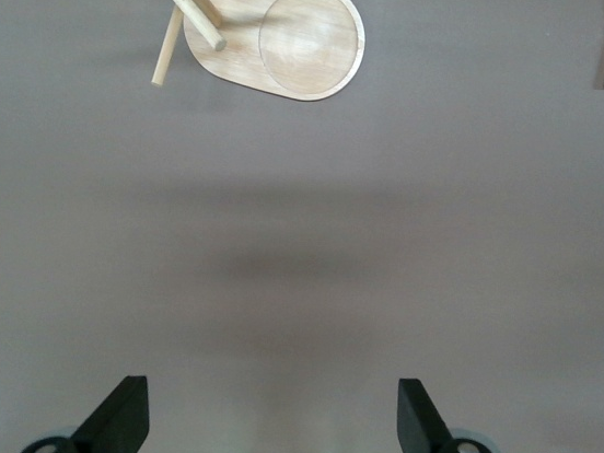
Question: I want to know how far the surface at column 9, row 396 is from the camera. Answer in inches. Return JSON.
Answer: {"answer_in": 25.9}

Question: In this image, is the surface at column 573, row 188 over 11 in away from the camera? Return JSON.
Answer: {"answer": true}

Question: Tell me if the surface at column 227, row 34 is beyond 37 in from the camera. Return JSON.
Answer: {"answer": false}

